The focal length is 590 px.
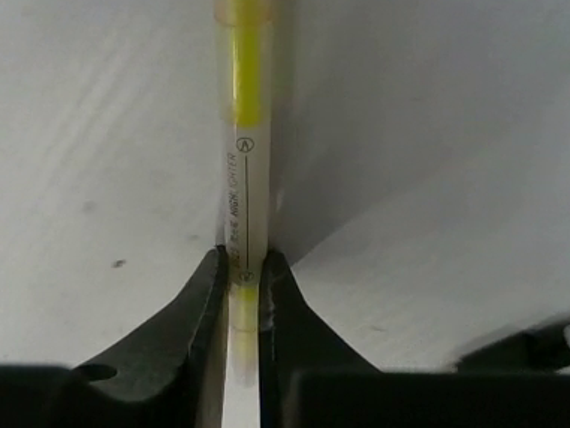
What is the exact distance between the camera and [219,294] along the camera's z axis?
0.420 feet

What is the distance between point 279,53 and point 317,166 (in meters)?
0.028

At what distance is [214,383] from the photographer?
0.120m

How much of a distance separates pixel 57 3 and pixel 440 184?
8.4cm

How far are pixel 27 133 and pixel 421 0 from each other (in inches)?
3.59

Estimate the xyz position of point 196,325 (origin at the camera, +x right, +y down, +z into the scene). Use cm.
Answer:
(-1.5, 1.8, 9.8)

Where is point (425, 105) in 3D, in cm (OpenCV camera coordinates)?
(2.7, -2.1, 11.1)

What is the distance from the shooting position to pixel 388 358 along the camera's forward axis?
0.174 m

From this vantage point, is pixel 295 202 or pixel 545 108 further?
pixel 295 202

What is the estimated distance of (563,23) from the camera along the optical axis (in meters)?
0.096

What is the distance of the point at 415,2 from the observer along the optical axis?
0.097m

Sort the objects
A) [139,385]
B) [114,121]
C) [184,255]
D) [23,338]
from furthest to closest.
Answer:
[23,338]
[184,255]
[114,121]
[139,385]

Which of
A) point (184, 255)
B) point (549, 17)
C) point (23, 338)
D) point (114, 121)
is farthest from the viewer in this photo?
point (23, 338)

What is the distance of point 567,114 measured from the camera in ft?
0.353

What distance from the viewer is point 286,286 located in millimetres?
119

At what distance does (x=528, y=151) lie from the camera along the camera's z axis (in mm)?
115

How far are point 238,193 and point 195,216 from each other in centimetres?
1.9

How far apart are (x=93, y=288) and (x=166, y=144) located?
0.066 metres

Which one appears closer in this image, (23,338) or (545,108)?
(545,108)

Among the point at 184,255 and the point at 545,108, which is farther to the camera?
the point at 184,255

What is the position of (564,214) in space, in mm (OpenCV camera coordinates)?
(59, 0, 124)

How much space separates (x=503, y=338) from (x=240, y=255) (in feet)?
0.245

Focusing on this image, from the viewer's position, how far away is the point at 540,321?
150mm
